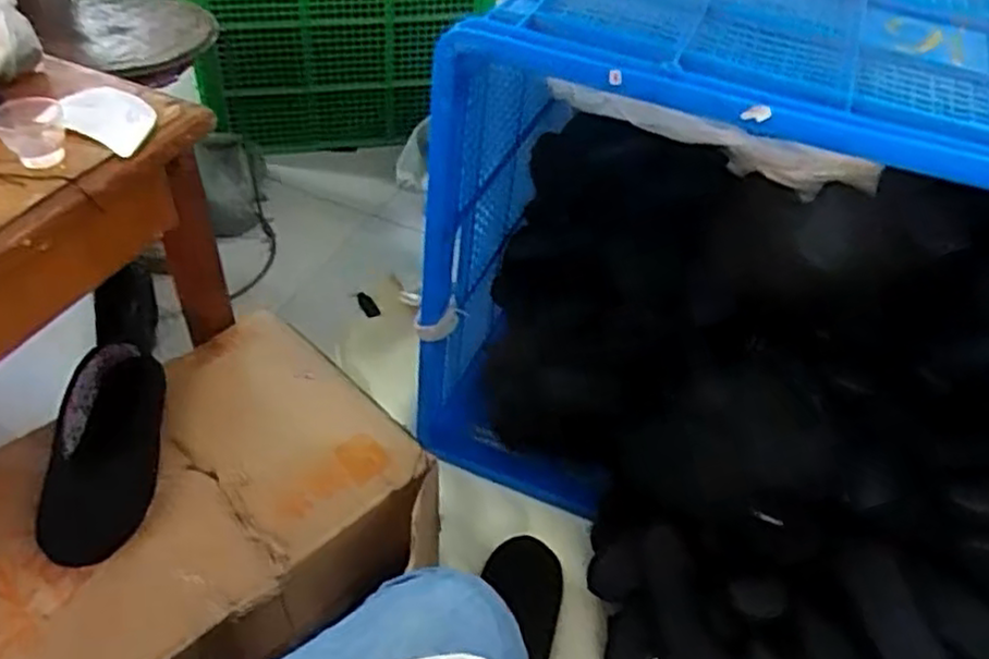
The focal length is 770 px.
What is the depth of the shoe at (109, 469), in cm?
76.2
